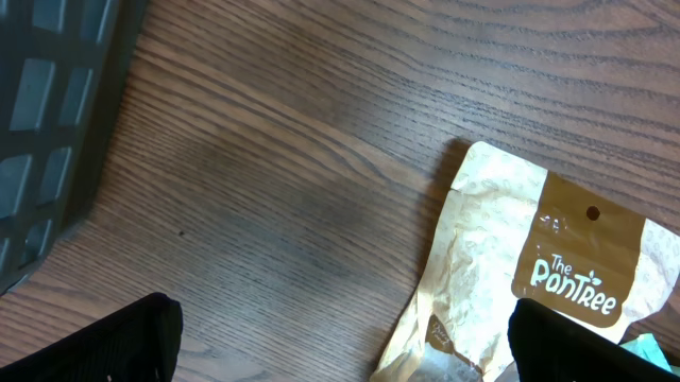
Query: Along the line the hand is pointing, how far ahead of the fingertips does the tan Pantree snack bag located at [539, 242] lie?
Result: Around 7.3 centimeters
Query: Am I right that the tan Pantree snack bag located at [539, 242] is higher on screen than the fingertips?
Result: Yes
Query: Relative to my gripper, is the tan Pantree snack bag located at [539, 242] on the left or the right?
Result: Right
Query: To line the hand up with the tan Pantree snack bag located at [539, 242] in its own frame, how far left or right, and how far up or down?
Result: Right 10.0 centimeters; down 2.7 centimeters
